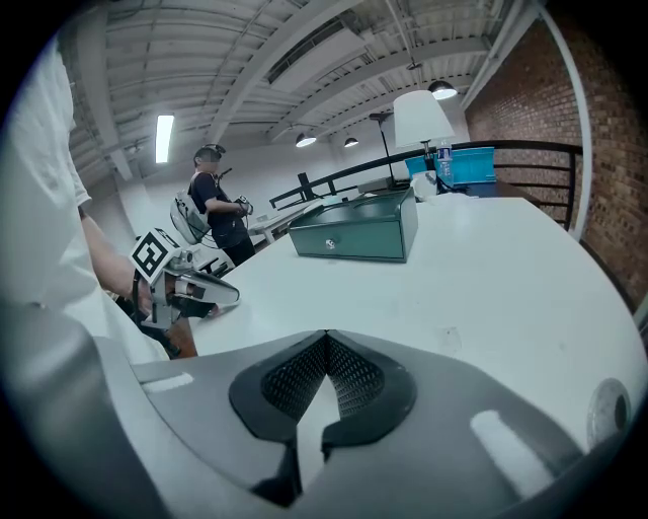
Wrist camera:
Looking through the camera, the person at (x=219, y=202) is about 1.01 m away.
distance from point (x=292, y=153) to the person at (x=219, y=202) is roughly 4.16 m
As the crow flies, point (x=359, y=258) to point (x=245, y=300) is 0.23 m.
